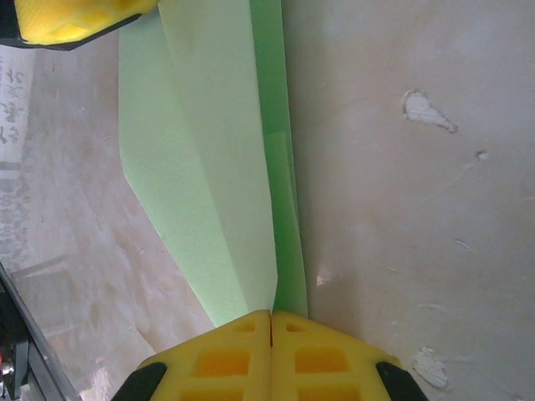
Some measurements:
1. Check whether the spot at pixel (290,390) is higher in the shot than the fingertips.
No.
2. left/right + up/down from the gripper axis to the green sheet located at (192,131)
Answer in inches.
It's 1.1 inches to the left and 1.8 inches up.
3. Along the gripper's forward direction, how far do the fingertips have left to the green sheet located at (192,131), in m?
Roughly 0.048 metres.
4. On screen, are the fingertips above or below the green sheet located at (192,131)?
In the image, the fingertips are below the green sheet located at (192,131).
